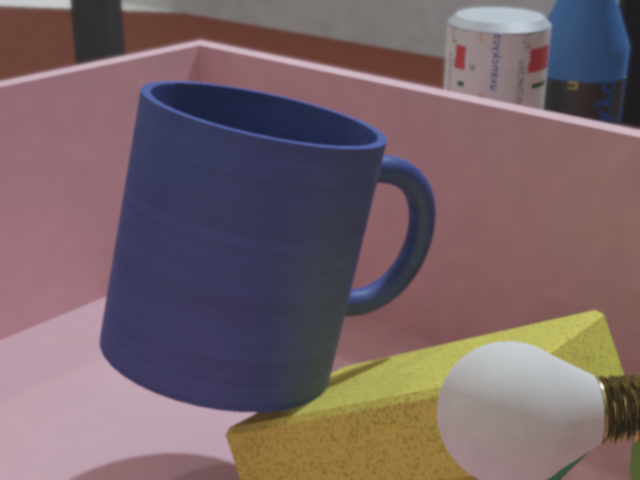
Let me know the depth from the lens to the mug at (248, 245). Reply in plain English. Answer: That's 29.0 centimetres.
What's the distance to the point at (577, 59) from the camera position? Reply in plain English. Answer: Its depth is about 53.8 centimetres.
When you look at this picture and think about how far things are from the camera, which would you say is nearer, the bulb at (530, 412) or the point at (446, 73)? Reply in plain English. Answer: The bulb at (530, 412) is the nearer one.
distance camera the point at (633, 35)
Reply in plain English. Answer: It's about 176.2 centimetres away.
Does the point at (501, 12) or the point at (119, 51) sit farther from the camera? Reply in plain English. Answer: The point at (119, 51) lies farther out.
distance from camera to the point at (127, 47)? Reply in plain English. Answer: It's roughly 433.1 centimetres from the lens.
